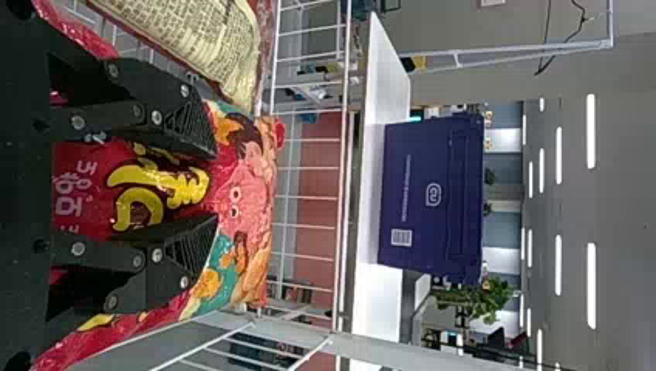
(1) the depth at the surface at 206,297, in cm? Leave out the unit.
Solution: 22.2
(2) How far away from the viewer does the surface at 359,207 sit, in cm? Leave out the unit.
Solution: 104.1
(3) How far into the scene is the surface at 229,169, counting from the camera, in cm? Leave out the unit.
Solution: 23.8
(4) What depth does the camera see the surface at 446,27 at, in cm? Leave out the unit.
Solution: 196.3
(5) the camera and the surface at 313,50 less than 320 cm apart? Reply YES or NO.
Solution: YES
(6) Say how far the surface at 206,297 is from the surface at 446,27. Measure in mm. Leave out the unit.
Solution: 2143
